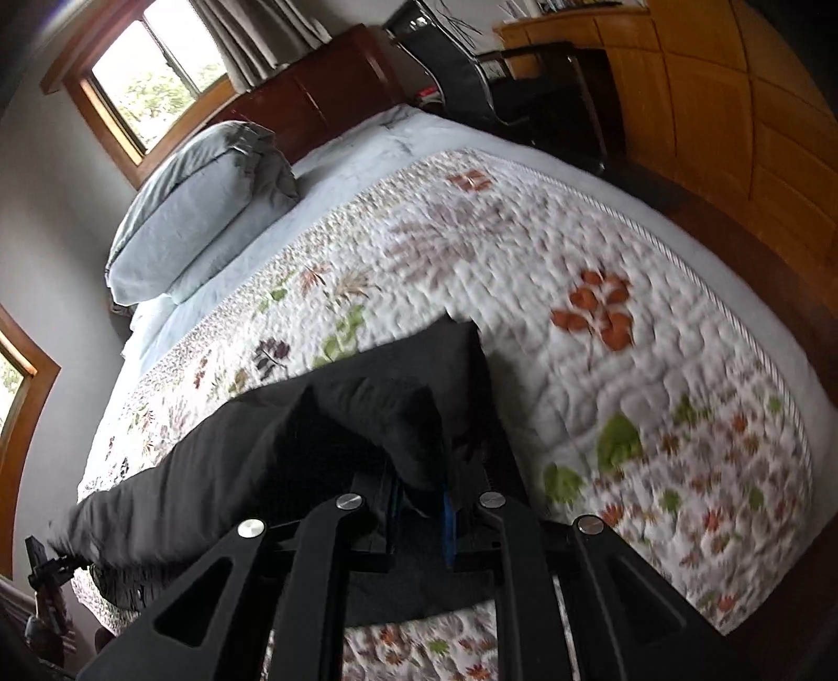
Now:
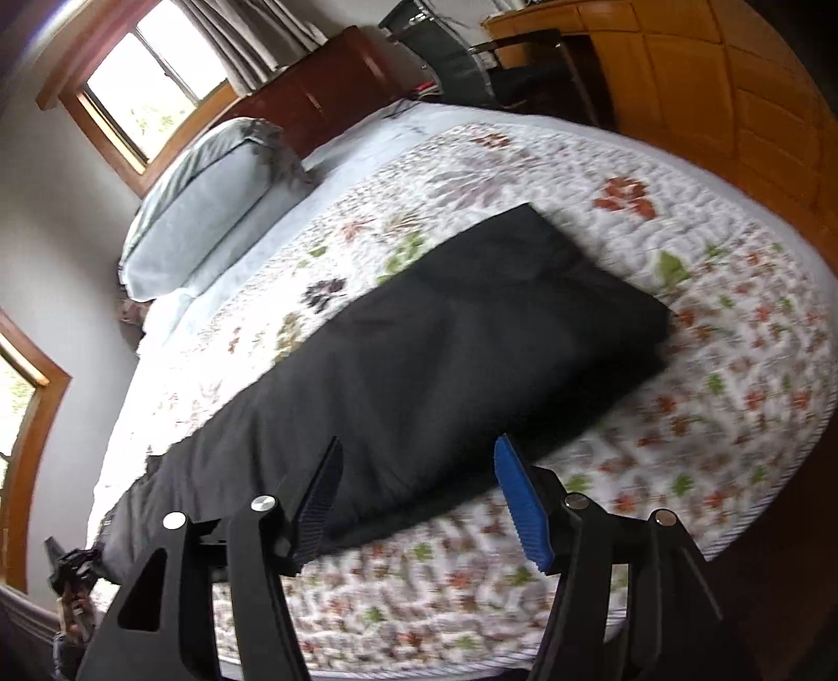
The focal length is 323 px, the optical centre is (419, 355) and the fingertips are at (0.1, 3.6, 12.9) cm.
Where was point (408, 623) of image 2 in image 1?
out of view
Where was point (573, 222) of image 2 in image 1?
[522, 341]
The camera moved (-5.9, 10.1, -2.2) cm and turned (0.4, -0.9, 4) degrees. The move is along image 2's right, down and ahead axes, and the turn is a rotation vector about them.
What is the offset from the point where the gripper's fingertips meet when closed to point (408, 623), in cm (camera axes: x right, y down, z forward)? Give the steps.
Match in image 1: out of view, so can't triangulate
Depth by eye ≈ 15.3 cm
Right of the camera ≈ -0.7 cm
Down from the camera ≈ 17.1 cm
Offset = (right, down, depth) - fingertips = (-0.7, 17.1, 15.3) - (0.1, 3.6, 12.9) = (-0.8, 13.5, 2.4) cm
Would the fingertips close on that exact spot? no
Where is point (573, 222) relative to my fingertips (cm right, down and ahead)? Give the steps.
Match in image 1: (522, 341)
Lens distortion: too large to triangulate
Depth by eye ≈ 23.2 cm
Right of the camera ≈ 13.0 cm
Down from the camera ≈ -11.2 cm
Offset = (right, down, depth) - fingertips = (13.0, -11.2, 23.2) - (0.1, 3.6, 12.9) = (12.9, -14.8, 10.3) cm
Would the fingertips close on that exact spot? no
